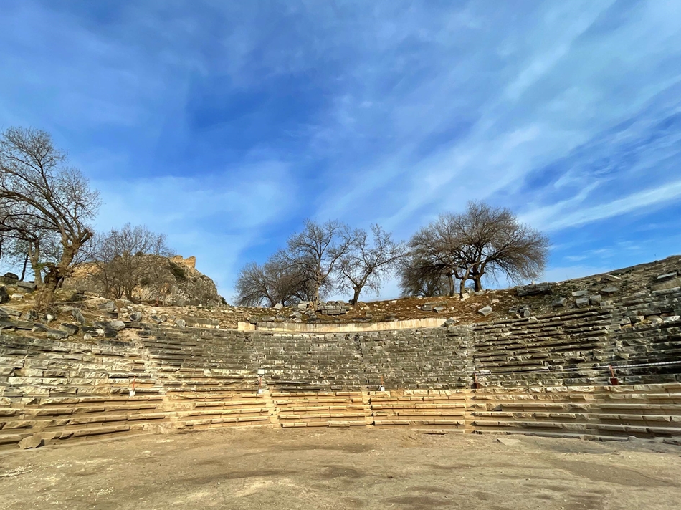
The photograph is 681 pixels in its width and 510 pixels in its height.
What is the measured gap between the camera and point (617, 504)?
5.03 meters

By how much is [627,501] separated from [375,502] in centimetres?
347

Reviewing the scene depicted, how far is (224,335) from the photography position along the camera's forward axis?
18567 mm

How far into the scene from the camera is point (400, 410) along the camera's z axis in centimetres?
1298

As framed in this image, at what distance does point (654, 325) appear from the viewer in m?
13.9

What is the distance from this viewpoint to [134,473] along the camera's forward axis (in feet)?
21.3

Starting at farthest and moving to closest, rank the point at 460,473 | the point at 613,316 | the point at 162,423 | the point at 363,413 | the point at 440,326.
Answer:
1. the point at 440,326
2. the point at 613,316
3. the point at 363,413
4. the point at 162,423
5. the point at 460,473

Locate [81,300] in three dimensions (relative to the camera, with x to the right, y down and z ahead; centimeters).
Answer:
(-1292, 232, 1732)

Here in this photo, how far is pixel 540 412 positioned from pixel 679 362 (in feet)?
13.8

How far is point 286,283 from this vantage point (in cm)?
3470

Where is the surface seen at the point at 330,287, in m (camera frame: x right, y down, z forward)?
(-1.04, 3.13, 33.32)

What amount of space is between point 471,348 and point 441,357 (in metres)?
1.62

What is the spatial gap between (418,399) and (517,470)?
684cm

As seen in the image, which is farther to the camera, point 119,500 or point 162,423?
point 162,423

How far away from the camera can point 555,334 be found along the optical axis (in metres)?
16.3

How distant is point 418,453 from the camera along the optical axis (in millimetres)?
8721

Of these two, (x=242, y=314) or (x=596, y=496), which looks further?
(x=242, y=314)

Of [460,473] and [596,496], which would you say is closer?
[596,496]

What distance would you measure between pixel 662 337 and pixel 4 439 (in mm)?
19300

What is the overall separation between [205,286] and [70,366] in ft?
113

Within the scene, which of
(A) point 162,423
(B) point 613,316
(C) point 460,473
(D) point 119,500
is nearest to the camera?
(D) point 119,500

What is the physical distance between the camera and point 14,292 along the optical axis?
15286 millimetres

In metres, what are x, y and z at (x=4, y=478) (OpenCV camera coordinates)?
(-5.83, 3.89, 5.80)
